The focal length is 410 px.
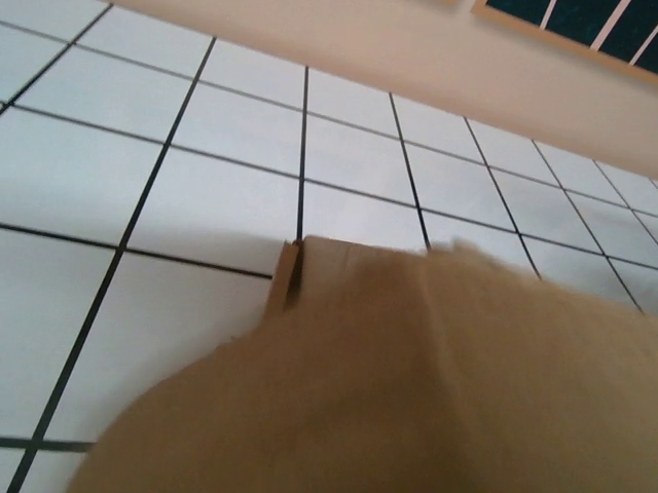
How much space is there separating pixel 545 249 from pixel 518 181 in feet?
0.328

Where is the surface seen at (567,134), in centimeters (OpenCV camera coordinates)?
(31.4, -15.0, 52.7)

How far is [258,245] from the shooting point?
25.3 centimetres

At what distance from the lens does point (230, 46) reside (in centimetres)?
41.7

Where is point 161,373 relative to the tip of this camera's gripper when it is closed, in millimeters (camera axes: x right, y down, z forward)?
(-77, 23, 90)

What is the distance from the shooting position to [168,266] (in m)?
0.222

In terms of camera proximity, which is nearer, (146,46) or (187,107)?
(187,107)

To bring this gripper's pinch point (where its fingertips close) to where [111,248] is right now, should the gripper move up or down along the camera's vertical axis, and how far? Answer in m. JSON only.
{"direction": "up", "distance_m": 0.035}

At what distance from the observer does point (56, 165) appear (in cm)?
24.3

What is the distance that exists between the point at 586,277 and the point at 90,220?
379 millimetres

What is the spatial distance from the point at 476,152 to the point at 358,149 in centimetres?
15.4

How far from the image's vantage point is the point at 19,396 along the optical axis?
0.161 metres

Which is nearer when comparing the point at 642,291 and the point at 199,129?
the point at 199,129

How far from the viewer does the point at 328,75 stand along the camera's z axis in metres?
0.445

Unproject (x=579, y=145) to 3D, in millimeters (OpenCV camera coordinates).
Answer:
(337, -138, 539)

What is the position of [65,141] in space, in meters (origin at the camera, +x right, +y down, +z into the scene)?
(-0.168, -0.069, 0.259)

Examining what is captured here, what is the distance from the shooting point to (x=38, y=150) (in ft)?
0.808

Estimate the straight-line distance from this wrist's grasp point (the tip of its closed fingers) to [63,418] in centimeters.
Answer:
13.0

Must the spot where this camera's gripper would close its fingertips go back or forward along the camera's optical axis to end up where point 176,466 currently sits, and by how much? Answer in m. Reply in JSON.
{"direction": "back", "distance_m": 0.036}

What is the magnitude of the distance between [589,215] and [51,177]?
482mm

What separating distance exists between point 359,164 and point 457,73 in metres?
0.214

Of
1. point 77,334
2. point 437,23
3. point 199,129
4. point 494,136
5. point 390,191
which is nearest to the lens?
point 77,334

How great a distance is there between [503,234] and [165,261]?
10.76 inches

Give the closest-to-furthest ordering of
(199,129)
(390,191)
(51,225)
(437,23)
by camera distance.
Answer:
1. (51,225)
2. (199,129)
3. (390,191)
4. (437,23)

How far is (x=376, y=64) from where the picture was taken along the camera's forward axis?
0.456 metres

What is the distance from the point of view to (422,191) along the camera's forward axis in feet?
1.161

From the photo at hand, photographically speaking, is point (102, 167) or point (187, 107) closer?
point (102, 167)
